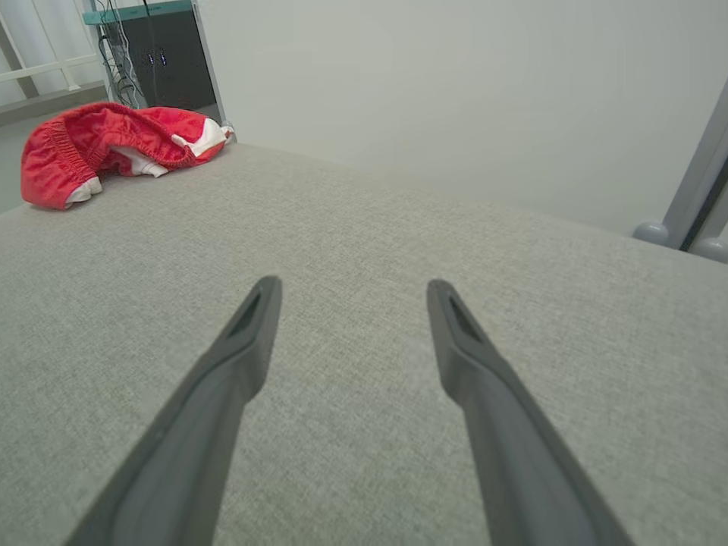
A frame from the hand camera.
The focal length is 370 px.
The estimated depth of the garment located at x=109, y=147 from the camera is 38.2cm.
